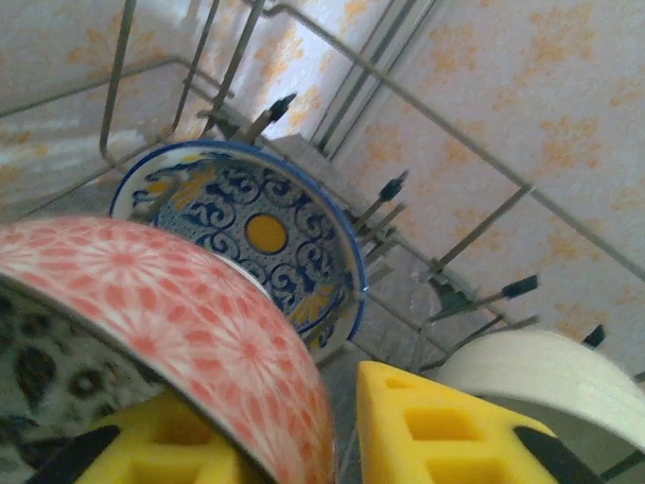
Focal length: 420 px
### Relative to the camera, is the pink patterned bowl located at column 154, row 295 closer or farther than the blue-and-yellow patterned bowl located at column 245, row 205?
closer

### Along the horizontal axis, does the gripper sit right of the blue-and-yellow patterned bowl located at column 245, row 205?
yes

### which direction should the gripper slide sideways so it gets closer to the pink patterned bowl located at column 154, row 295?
left

